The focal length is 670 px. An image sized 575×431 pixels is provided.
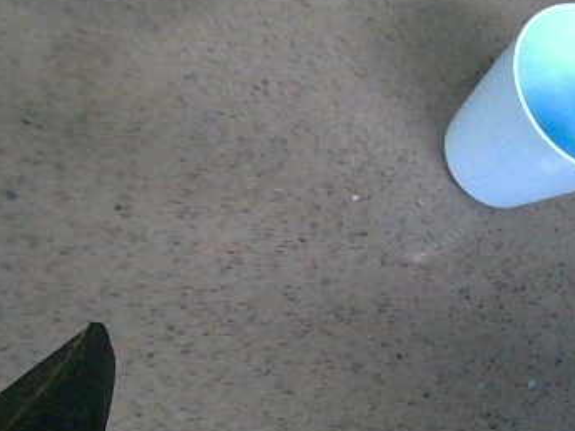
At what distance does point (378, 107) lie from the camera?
0.334 meters

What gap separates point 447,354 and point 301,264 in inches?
3.08

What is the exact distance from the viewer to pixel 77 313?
268mm

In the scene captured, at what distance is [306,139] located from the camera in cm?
31.8

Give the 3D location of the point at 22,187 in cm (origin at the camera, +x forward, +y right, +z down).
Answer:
(27.8, -10.9, -1.1)

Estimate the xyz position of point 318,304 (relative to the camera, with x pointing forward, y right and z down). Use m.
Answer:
(0.294, 0.014, 0.039)

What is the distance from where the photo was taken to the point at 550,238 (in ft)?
1.097

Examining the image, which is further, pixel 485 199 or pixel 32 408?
pixel 485 199

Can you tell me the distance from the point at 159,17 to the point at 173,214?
9.8cm

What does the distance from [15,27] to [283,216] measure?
0.145 metres

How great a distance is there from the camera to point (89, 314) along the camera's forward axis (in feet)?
0.884

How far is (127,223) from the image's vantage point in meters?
0.284

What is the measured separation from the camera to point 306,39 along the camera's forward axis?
0.336 meters

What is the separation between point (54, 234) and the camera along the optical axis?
27.6 centimetres

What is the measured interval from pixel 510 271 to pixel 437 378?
0.068m

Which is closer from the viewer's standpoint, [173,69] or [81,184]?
[81,184]

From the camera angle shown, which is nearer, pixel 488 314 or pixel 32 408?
pixel 32 408

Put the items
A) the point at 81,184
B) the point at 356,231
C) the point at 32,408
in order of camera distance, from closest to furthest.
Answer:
1. the point at 32,408
2. the point at 81,184
3. the point at 356,231

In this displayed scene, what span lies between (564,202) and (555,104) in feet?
0.172

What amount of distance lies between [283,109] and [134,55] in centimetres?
7.3

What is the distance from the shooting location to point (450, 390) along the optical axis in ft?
0.972

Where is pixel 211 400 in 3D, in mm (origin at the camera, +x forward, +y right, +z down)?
(270, -30, 74)

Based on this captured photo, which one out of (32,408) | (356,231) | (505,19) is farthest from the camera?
(505,19)
